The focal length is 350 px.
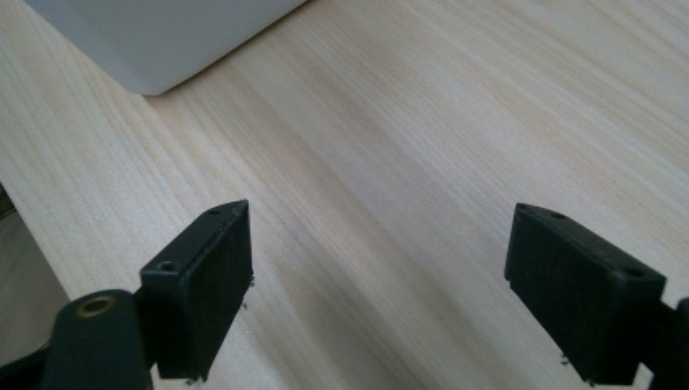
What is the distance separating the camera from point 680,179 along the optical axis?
0.450 feet

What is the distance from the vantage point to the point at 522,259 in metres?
0.090

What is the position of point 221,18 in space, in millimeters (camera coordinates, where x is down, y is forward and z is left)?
(-70, 138, 48)

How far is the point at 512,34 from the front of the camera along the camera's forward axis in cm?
16.0

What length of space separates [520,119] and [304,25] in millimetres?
106

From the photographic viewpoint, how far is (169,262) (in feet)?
0.220

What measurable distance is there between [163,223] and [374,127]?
0.094m

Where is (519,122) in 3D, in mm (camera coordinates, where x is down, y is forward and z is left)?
(-31, 147, -74)

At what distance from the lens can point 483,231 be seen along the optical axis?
0.438 ft

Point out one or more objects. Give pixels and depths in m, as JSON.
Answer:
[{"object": "box", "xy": [164, 39], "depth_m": 0.129}]

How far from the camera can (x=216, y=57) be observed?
152mm

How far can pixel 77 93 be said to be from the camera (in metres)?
0.159

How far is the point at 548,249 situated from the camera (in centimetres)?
8.0

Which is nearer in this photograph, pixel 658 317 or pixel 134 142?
pixel 658 317

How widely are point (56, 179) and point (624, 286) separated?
7.51 inches

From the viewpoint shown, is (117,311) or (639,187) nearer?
(117,311)

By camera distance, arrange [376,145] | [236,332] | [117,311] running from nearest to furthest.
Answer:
[117,311]
[236,332]
[376,145]

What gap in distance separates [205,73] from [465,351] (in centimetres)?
15.6
